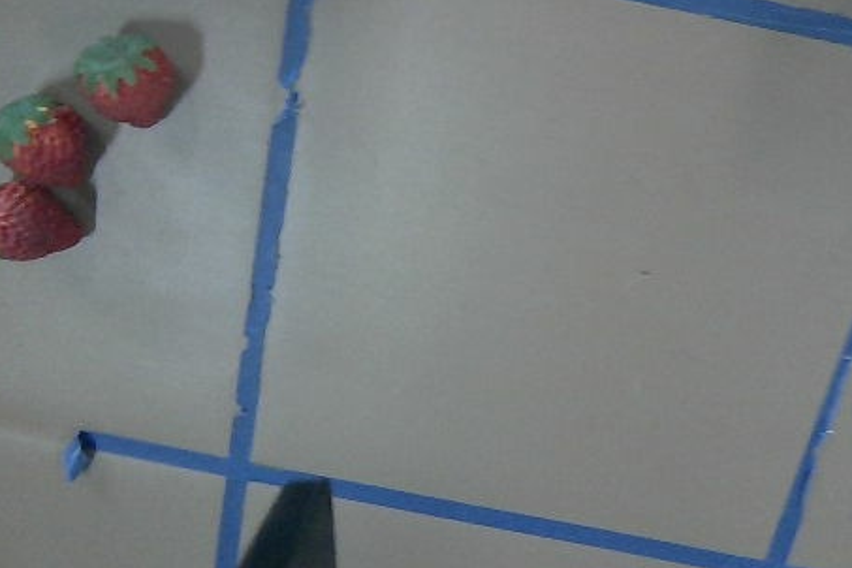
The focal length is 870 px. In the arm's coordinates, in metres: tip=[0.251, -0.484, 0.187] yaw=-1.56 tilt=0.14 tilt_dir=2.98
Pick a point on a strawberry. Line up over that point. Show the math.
Strawberry: pixel (125, 74)
Going straight down, the gripper lands at: (573, 216)
Error right in the picture ≈ -0.154 m
Error up in the picture ≈ 0.063 m
Picture right, in the arm's axes = (cos(yaw), sin(yaw)) = (cos(-1.56), sin(-1.56)) = (0.011, -1.000)
Picture up, in the arm's axes = (-sin(yaw), cos(yaw)) = (1.000, 0.011)
Move = error right * picture right + error up * picture up = -0.154 * (0.011, -1.000) + 0.063 * (1.000, 0.011) = (0.061, 0.155) m
Target = tip + move = (0.251, -0.484) + (0.061, 0.155) = (0.312, -0.329) m
Length of the move = sqrt(0.061^2 + 0.155^2) = 0.167 m
Already lined up (within 0.02 m)? 0.167 >= 0.02, so no
